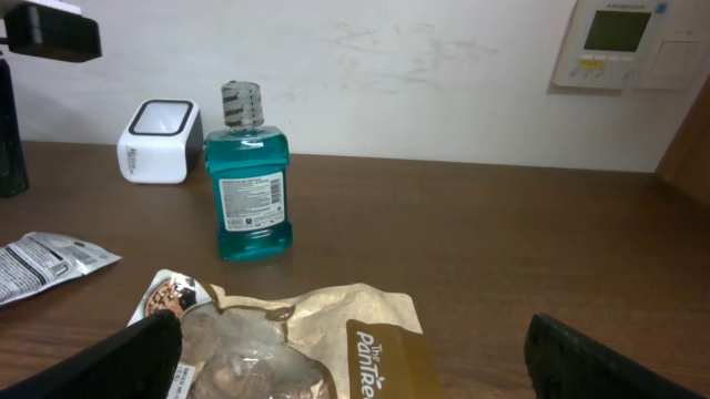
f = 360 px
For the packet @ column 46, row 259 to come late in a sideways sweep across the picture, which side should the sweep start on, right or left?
right
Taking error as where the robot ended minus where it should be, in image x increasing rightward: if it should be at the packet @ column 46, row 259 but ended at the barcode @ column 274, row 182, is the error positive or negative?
positive
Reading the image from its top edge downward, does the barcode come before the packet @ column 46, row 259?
yes
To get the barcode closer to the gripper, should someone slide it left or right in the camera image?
right
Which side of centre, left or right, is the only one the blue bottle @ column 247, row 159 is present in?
left
